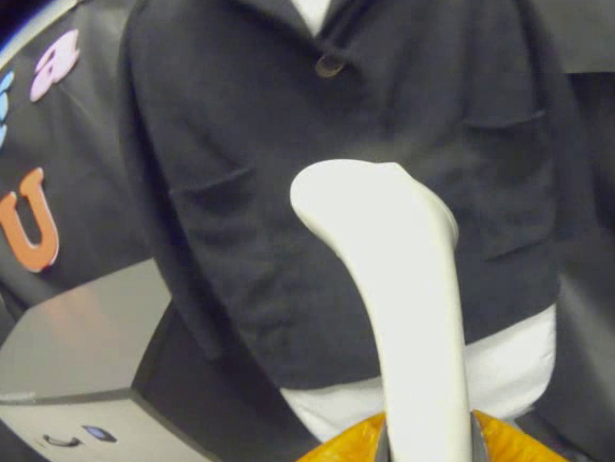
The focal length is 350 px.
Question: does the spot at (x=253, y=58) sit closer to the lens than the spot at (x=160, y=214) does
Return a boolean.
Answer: true

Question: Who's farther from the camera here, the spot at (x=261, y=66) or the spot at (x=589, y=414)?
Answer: the spot at (x=589, y=414)

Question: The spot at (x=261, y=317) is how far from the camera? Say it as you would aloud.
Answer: thirty centimetres

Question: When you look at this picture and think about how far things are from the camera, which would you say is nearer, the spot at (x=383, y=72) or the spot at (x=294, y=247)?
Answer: the spot at (x=383, y=72)

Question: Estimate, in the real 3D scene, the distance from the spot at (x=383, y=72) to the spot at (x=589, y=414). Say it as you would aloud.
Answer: one hundred one centimetres

